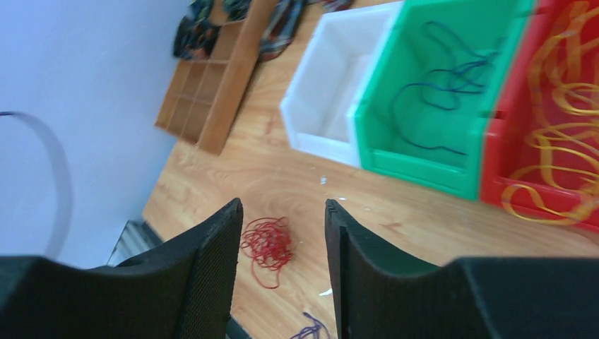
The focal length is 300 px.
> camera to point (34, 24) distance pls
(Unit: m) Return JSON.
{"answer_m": 0.57}
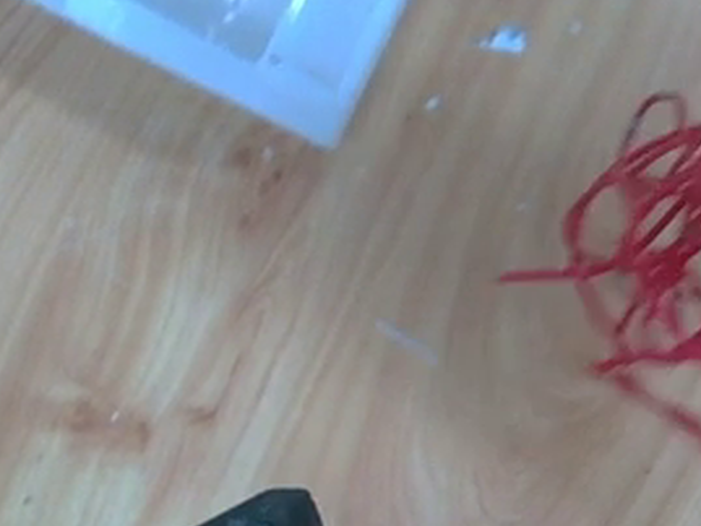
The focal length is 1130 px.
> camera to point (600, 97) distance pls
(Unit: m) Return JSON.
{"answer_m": 0.33}
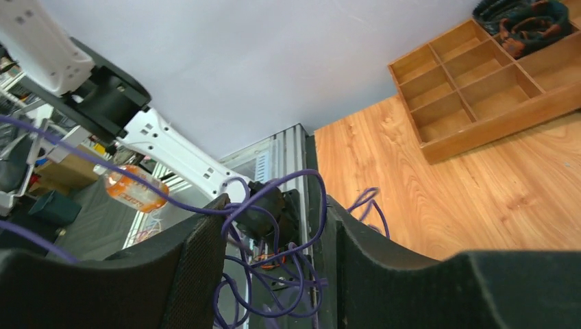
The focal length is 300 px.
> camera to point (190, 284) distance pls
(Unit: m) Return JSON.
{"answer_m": 0.08}
